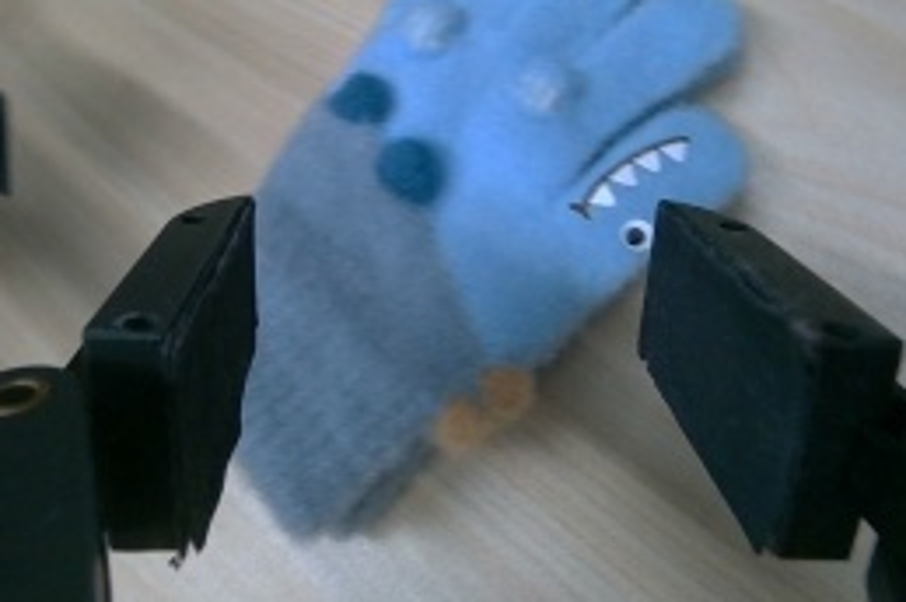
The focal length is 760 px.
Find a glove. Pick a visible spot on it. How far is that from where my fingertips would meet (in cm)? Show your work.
Where the fingertips would meet: at (436, 254), depth ≈ 11.2 cm
Glove: at (477, 169), depth ≈ 15.4 cm
Forward = object depth − fingertip depth = 15.4 − 11.2 = 4.2 cm
Right of the fingertips ≈ 1.2 cm
Down from the fingertips ≈ -1.4 cm
Straight-line distance = √(forward² + right² + down²) = √(4.2² + 1.2² + (-1.4)²) = 4.6 cm
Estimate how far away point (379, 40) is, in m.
0.177
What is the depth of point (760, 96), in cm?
14.8
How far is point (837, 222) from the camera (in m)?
0.135
